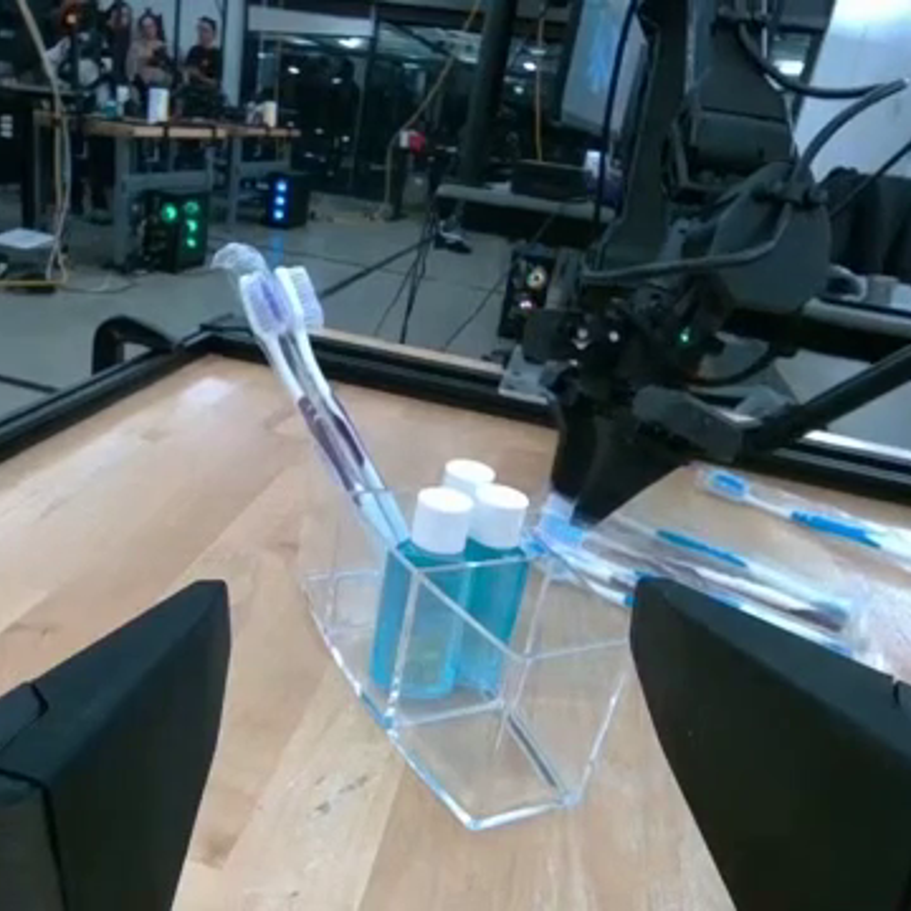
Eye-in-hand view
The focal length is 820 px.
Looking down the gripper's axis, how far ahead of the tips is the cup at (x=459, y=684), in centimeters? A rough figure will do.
Estimated 21 centimeters.
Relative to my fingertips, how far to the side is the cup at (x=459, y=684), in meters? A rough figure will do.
Just about 0.04 meters right.
